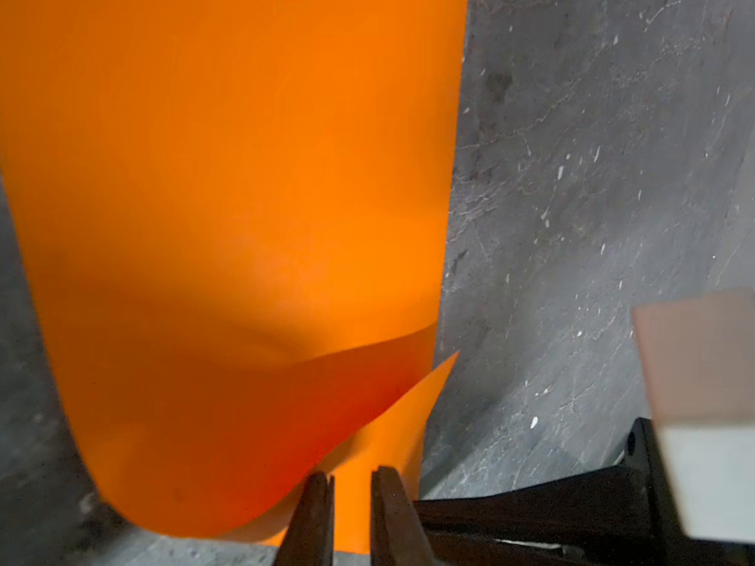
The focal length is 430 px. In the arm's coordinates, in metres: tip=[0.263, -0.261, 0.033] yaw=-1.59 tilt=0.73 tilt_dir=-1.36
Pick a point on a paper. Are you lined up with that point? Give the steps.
Paper: at (219, 157)
Where the gripper would land if lowered straight down: (304, 457)
Error right in the picture ≈ -0.014 m
Error up in the picture ≈ 0.070 m
Picture right, in the arm's axes = (cos(yaw), sin(yaw)) = (cos(-1.59), sin(-1.59)) = (-0.019, -1.000)
Picture up, in the arm's axes = (-sin(yaw), cos(yaw)) = (1.000, -0.019)
Move = error right × picture right + error up × picture up = -0.014 × (-0.019, -1.000) + 0.070 × (1.000, -0.019) = (0.070, 0.013) m
New position = tip + move = (0.263, -0.261) + (0.070, 0.013) = (0.333, -0.248) m
Distance to move = √(0.070² + 0.013²) = 0.071 m
Lined up (within 0.02 m)? 0.071 ≥ 0.02, so no
